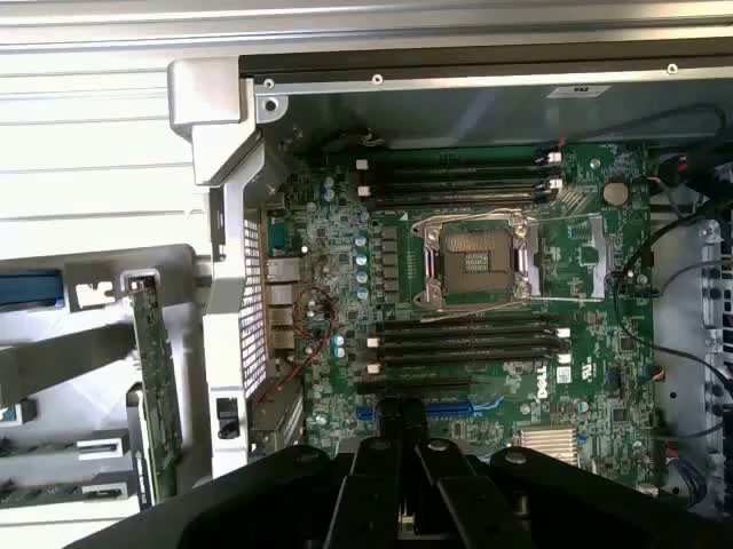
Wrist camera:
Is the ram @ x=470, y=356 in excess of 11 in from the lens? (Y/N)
Y

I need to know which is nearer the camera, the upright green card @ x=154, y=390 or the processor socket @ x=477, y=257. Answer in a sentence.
Of the processor socket @ x=477, y=257 and the upright green card @ x=154, y=390, the one nearer the lens is the upright green card.

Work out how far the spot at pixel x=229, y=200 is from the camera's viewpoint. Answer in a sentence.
Relative to the camera, the spot at pixel x=229, y=200 sits at a depth of 8.8 in.

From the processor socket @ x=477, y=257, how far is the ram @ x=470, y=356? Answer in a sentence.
The distance from the processor socket @ x=477, y=257 to the ram @ x=470, y=356 is 3.1 in.

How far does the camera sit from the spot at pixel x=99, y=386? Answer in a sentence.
The estimated depth of the spot at pixel x=99, y=386 from the camera is 14.5 in.

